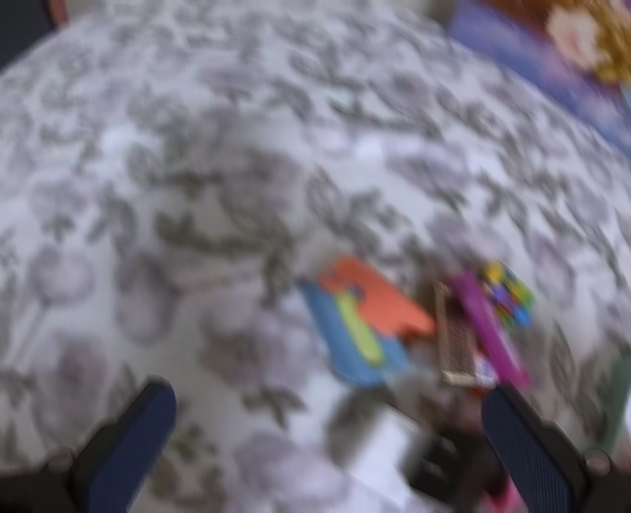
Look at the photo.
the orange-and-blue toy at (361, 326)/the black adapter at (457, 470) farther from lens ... orange-and-blue toy
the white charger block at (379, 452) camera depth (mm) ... 160
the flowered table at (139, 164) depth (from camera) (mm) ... 261
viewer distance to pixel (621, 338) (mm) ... 221
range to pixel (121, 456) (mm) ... 71
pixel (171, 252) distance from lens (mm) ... 229
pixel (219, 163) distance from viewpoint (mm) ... 264
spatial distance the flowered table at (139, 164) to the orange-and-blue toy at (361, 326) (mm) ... 207
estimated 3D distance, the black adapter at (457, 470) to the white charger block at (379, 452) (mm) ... 40
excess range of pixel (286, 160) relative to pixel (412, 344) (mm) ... 62
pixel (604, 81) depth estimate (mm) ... 299
